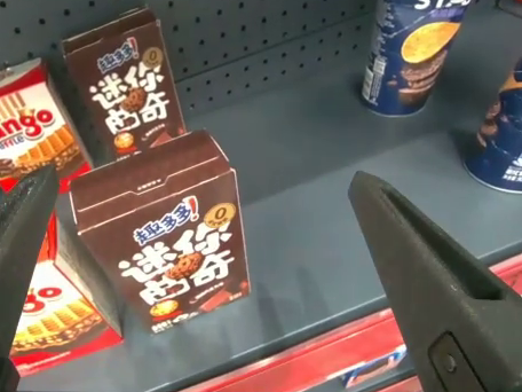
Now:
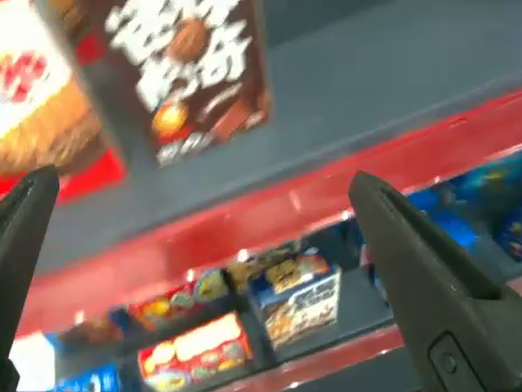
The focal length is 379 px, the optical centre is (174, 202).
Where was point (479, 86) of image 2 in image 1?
hidden
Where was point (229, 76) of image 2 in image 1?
[217, 277]
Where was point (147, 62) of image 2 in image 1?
[149, 281]
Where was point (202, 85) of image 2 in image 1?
[194, 285]
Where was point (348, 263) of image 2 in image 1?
hidden
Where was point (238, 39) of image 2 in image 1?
[225, 258]
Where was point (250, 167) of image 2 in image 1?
[232, 344]
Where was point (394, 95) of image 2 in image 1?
[351, 279]
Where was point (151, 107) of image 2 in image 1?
[152, 301]
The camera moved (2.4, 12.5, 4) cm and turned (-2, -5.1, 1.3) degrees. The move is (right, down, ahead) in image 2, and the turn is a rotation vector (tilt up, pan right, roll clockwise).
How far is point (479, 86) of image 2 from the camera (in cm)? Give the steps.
In image 1: hidden, so can't triangulate
Depth ~ 24.6 cm
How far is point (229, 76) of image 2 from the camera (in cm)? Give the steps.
In image 1: (217, 277)
Lens distortion: small
With the camera's turn undone = (217, 277) rotated by (2, 5.1, -1.3) degrees = (253, 263)
Parallax in y = 263 - 76 = 187 px
Pixels from centre = 263 - 202 = 61 px
Depth = (focal length * move down - pixels from centre * move ahead) / parallax = (379 * 12.5 - 61 * 4) / 187 = (4737.5 - 244) / 187 = 4493.5 / 187 = 24.0 cm
